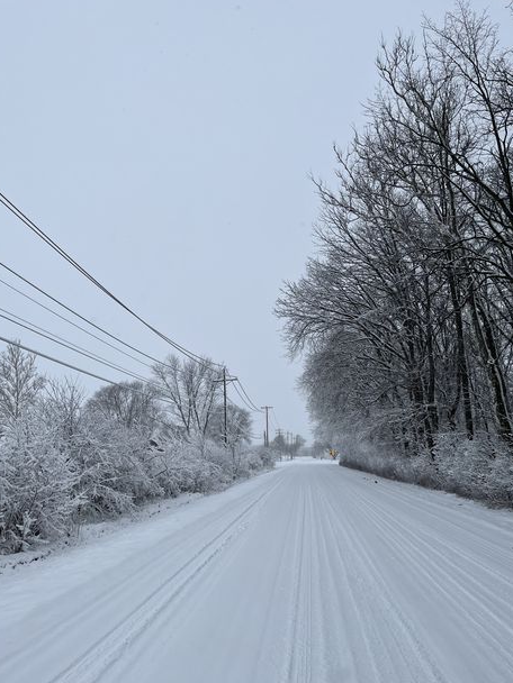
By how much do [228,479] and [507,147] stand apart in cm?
2125

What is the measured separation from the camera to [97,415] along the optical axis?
12.6 meters

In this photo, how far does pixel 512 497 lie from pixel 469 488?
2.33 meters

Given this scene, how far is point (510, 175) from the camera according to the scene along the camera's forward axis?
11.9m

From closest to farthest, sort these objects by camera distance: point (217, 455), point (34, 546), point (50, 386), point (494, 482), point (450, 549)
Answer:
point (450, 549)
point (34, 546)
point (494, 482)
point (50, 386)
point (217, 455)

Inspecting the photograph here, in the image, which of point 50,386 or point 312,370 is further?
point 312,370

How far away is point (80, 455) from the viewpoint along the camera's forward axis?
11313 mm

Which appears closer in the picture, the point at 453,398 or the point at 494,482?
the point at 494,482

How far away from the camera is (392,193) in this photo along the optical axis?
17.2 metres

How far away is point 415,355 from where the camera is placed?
21.4 meters

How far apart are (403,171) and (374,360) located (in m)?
11.3

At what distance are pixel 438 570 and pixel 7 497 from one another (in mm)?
6468

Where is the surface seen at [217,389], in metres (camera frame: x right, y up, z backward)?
(-4.55, -5.63, -51.79)

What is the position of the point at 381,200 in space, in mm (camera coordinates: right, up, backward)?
(4741, 5329, -16833)

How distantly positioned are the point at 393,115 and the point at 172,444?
14114 millimetres

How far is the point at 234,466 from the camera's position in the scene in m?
29.4

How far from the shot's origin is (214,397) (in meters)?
52.2

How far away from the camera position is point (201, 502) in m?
15.1

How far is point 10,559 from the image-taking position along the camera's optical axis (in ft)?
22.0

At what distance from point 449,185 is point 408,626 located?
1383cm

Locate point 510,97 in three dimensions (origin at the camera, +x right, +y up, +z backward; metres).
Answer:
(6.12, 5.90, -10.79)

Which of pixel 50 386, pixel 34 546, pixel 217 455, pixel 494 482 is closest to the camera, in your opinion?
pixel 34 546

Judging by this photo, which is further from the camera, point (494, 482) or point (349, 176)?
point (349, 176)
